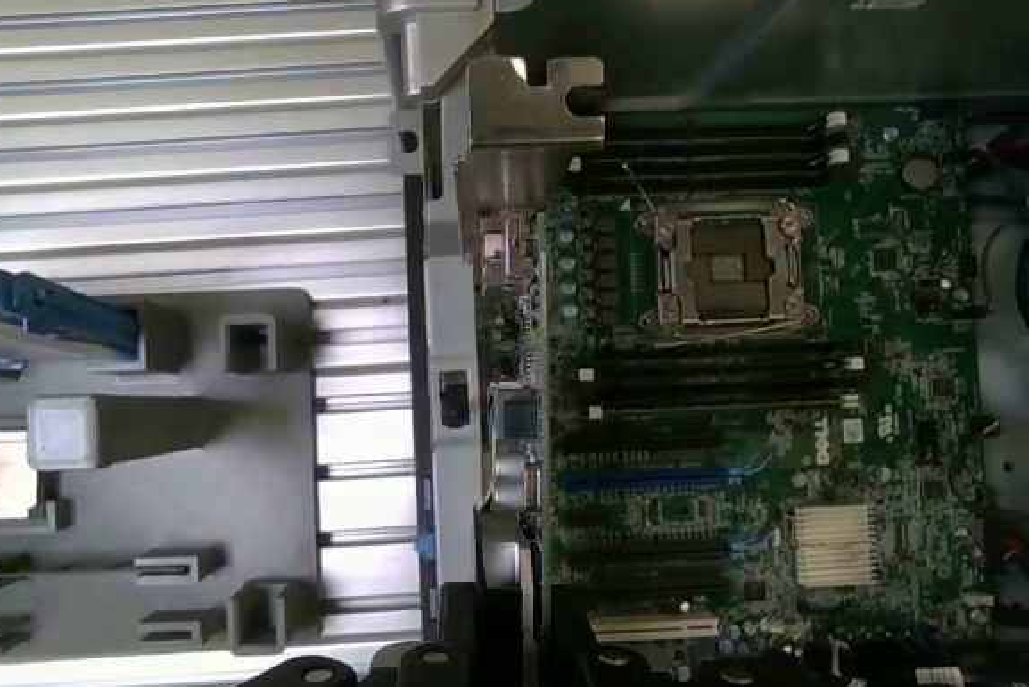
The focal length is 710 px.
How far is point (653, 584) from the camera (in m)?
0.391
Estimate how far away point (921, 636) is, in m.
0.394
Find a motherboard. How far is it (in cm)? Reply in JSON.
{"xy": [737, 425], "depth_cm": 39.4}
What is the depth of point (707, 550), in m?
0.391
